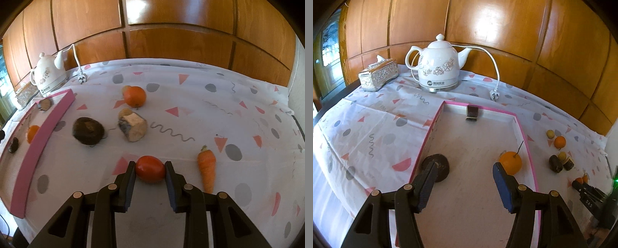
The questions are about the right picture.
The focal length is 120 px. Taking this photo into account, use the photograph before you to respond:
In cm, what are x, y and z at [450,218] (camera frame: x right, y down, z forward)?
(-2.0, 11.8, 12.9)

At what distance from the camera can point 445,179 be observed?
0.170 meters

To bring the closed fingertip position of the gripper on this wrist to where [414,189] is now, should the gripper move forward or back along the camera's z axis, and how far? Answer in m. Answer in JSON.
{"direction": "back", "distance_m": 0.063}

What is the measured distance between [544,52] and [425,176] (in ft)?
1.774

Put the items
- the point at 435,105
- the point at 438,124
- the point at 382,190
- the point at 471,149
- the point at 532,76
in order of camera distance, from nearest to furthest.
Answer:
the point at 382,190
the point at 471,149
the point at 438,124
the point at 435,105
the point at 532,76

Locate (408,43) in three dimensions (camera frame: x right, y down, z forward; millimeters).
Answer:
(-290, -462, 422)

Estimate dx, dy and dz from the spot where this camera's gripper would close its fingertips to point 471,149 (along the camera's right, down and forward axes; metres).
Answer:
(0.013, -0.002, 0.087)

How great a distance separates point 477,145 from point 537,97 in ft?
1.289

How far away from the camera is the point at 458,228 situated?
119 millimetres

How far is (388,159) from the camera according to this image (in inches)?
7.02

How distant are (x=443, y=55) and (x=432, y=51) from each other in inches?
1.47

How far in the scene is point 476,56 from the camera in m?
0.409

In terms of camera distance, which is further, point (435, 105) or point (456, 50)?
point (456, 50)

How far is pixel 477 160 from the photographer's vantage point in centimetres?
20.3

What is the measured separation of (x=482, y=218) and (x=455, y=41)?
571 mm

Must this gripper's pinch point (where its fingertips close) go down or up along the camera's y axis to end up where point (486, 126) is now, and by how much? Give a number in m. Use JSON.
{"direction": "up", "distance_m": 0.048}

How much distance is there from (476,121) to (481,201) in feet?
0.581

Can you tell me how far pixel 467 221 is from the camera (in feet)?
0.420

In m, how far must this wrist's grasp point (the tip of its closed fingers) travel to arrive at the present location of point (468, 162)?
0.070

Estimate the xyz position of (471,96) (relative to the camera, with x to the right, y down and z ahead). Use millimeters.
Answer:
(21, -106, 335)

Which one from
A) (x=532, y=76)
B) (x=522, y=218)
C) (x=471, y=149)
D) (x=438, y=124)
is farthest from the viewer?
(x=532, y=76)

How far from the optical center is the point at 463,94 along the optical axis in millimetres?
339

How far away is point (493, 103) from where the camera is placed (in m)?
0.324

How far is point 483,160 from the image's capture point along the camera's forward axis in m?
0.204

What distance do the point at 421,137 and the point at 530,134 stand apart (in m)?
0.274

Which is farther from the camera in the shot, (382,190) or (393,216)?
(382,190)

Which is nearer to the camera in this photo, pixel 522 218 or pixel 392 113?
pixel 522 218
